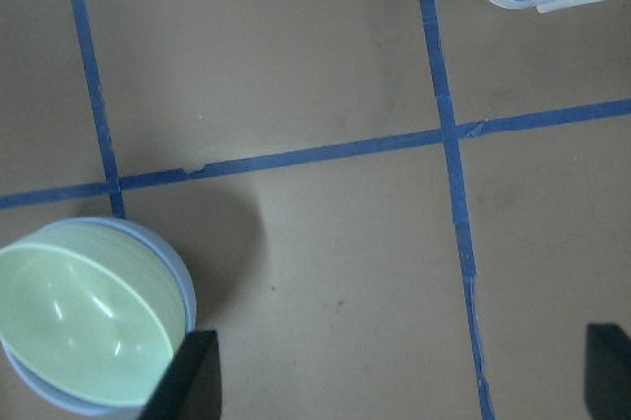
The axial distance from the jaws to the green bowl at <83, 304> is 0.251 meters.
Seen from the wrist camera, the green bowl at <83, 304> is offset from the fingertips by 0.203 meters left.
